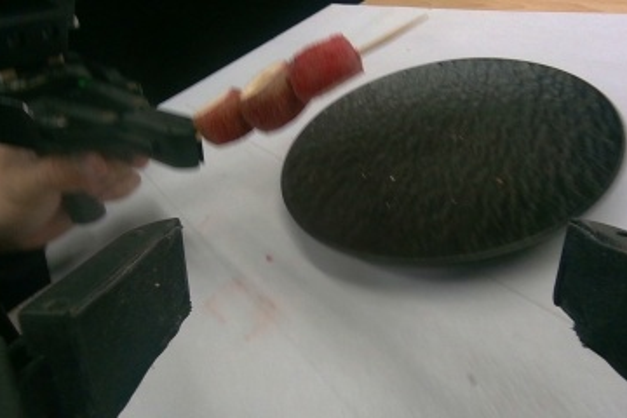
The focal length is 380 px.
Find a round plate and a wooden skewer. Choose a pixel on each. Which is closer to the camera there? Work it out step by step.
Round plate: at (455, 159), depth ~ 24.5 cm
Wooden skewer: at (411, 23), depth ~ 46.0 cm
Depths: 24.5 < 46.0
Closer to the camera: round plate
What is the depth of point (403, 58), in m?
0.397
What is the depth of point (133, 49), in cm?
59.7
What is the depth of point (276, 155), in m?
0.332
